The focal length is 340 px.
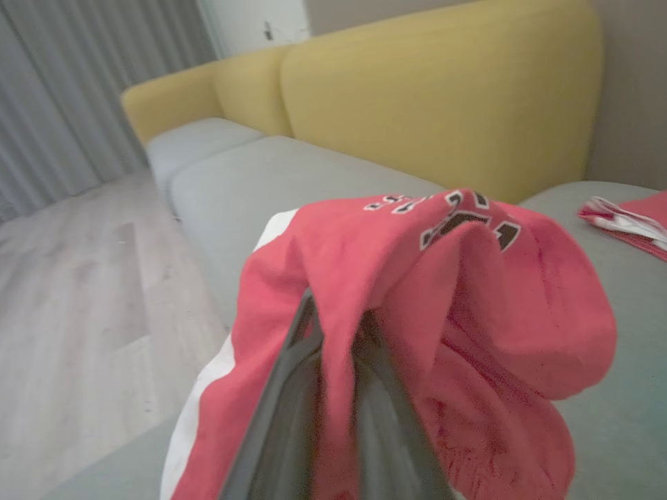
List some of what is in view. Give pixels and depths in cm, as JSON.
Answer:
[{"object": "pale wood floor", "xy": [26, 313], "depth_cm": 147.4}, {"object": "yellow backrest", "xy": [444, 97], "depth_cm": 76.8}]

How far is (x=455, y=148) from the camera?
799 mm

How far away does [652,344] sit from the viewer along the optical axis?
32.7 centimetres

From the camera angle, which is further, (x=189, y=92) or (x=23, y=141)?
(x=23, y=141)

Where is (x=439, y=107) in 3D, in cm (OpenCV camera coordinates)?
(24.4, -32.8, 79.4)

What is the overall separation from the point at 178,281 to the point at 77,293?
1.813ft

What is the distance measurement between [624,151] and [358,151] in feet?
2.347

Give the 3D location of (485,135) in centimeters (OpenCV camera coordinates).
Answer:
(31.7, -24.1, 71.6)

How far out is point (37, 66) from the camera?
8.809ft

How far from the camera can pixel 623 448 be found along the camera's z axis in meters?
0.260

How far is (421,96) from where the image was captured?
0.826 meters

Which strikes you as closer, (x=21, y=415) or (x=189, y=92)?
(x=21, y=415)

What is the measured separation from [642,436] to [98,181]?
155.28 inches

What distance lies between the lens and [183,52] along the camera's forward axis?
3.198 metres

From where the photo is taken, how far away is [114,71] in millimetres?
2975

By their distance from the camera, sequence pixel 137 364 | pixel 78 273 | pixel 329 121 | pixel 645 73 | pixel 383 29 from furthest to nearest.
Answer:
pixel 78 273 → pixel 329 121 → pixel 137 364 → pixel 383 29 → pixel 645 73

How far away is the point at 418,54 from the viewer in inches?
31.17

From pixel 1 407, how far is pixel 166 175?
3.529 ft
